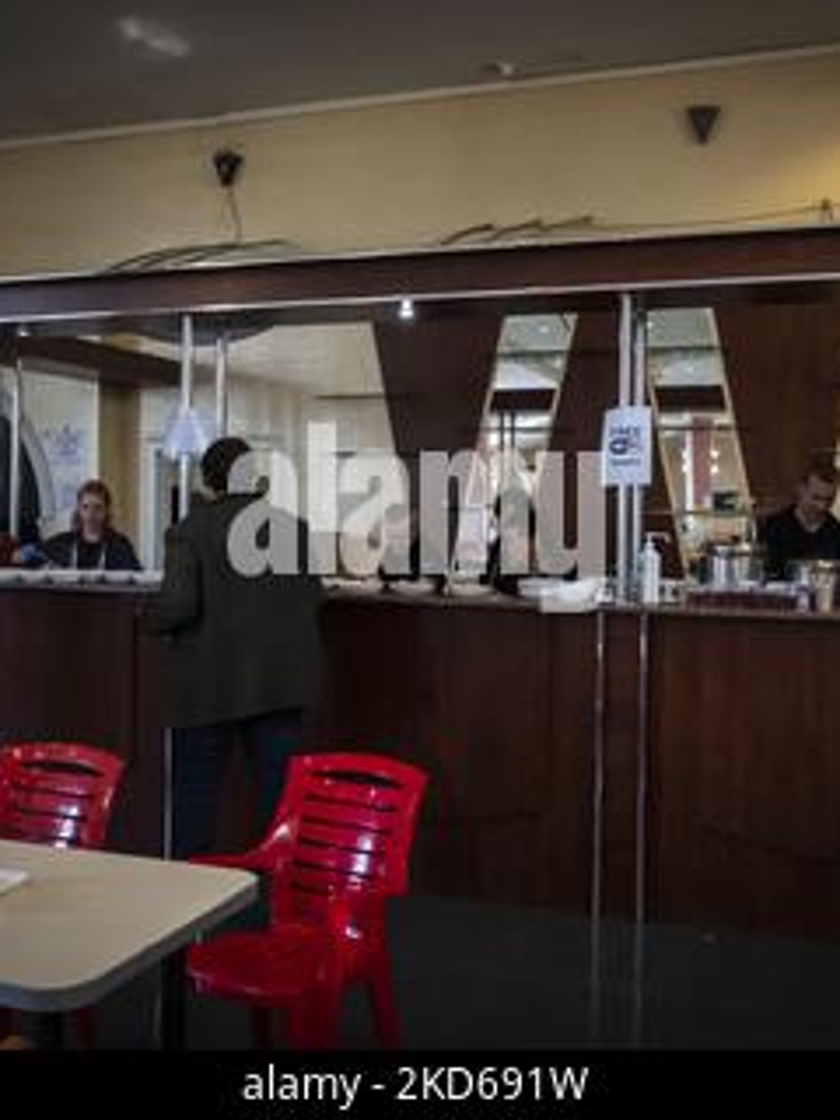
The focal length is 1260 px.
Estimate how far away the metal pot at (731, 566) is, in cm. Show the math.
Edges: (701, 566), (762, 566)
Real span ≈ 21.6 cm
Apparent span = 762 − 701 = 61 px
Distance from the camera = focal length × real span / apparent span = 1260 × 21.6 / 61 = 446.2 cm
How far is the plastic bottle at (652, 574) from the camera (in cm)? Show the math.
Edges: (649, 535), (649, 605)
Real span ≈ 23.6 cm
Apparent span = 605 − 535 = 70 px
Distance from the camera = focal length × real span / apparent span = 1260 × 23.6 / 70 = 424.8 cm
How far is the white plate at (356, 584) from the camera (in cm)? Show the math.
Edges: (322, 584), (384, 586)
Real span ≈ 23.4 cm
Apparent span = √((384 − 322)² + (586 − 584)²) = 62 px
Distance from the camera = focal length × real span / apparent span = 1260 × 23.4 / 62 = 475.5 cm
